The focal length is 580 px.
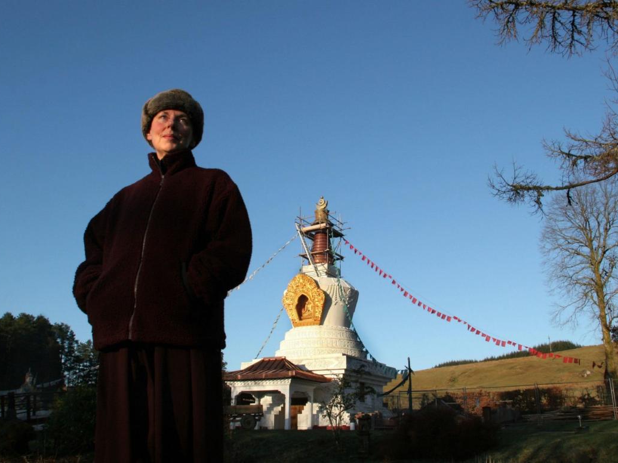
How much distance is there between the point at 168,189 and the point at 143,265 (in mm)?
549

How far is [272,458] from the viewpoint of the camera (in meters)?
15.8

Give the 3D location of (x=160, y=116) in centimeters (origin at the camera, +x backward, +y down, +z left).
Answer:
(-381, -75, 96)

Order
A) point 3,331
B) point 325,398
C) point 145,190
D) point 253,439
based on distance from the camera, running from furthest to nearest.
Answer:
point 3,331 → point 325,398 → point 253,439 → point 145,190

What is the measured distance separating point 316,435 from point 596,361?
43.5 meters

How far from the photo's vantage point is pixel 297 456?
15819 mm

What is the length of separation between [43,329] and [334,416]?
45.8m

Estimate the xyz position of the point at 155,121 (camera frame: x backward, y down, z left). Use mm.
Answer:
(-3826, -720, 1002)

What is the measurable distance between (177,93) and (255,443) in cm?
1540

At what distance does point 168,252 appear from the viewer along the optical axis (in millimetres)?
3266

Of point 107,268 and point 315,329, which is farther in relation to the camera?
point 315,329

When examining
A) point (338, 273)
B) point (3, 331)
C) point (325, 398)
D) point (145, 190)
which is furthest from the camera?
point (3, 331)

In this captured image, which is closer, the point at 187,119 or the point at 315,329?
the point at 187,119

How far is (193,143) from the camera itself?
3944mm

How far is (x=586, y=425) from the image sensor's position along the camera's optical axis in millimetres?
18028

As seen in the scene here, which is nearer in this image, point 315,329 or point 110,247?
point 110,247

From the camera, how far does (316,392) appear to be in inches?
955

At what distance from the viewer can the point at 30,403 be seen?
20.2 meters

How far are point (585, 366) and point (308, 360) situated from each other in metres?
37.4

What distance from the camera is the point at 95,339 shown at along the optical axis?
10.6ft

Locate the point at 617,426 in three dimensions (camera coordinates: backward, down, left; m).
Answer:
(-16.38, 5.59, -8.82)

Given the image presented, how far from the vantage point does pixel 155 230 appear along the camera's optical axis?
11.0 ft

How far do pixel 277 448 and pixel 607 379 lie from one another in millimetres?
14242
